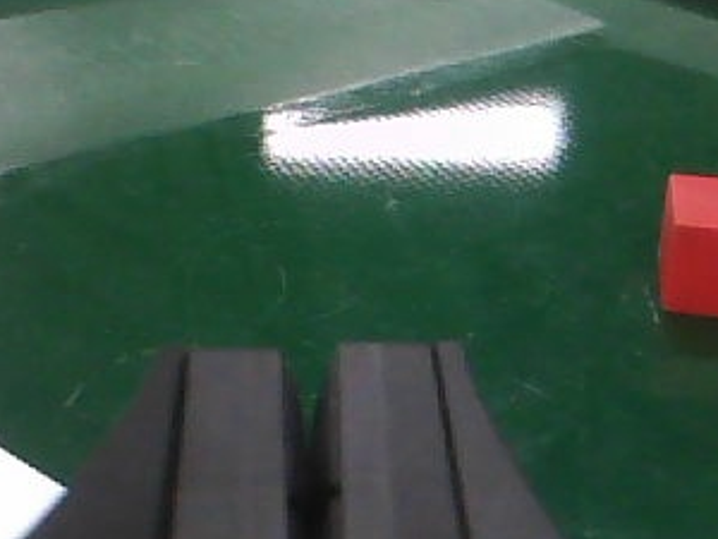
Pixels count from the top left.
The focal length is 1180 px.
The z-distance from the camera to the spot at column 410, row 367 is 0.11 meters.
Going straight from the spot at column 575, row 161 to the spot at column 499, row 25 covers 0.16 meters.
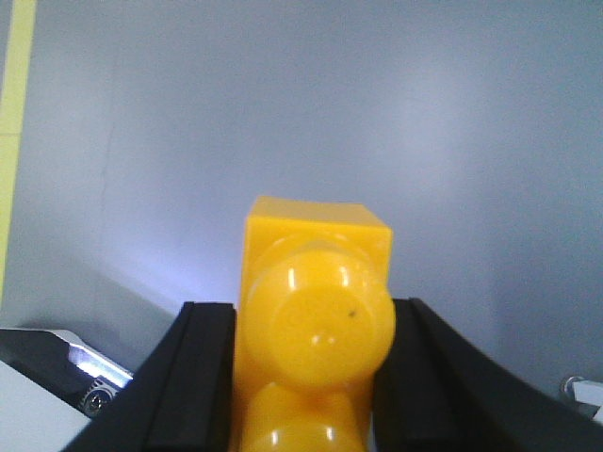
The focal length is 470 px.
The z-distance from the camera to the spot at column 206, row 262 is 1.16 meters.
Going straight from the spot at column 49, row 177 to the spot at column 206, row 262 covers 0.51 meters.
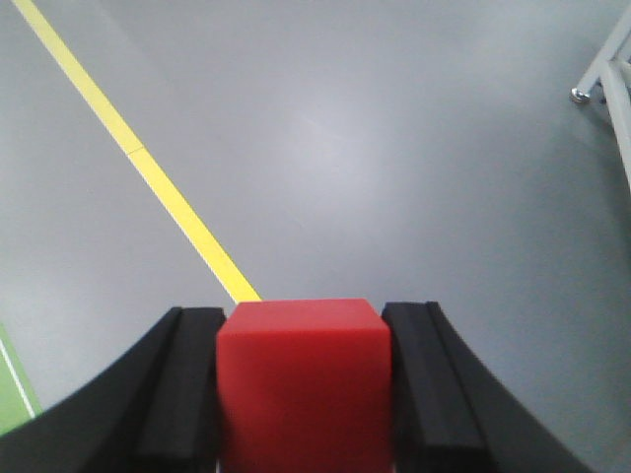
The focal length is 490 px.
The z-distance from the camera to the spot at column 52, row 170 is 1.32 meters.
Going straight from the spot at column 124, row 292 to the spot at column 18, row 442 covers 1.16 meters.
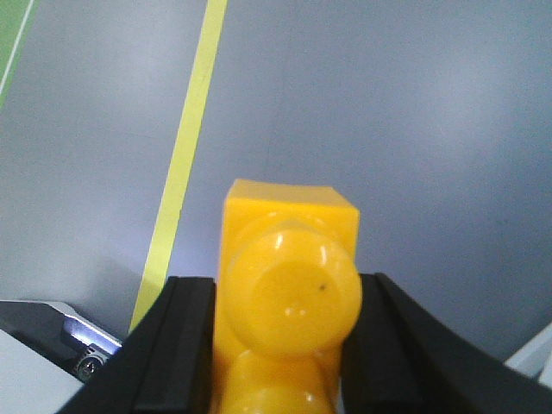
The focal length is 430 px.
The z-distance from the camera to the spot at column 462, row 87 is 1.16 meters.
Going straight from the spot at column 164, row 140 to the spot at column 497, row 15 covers 0.98 meters.
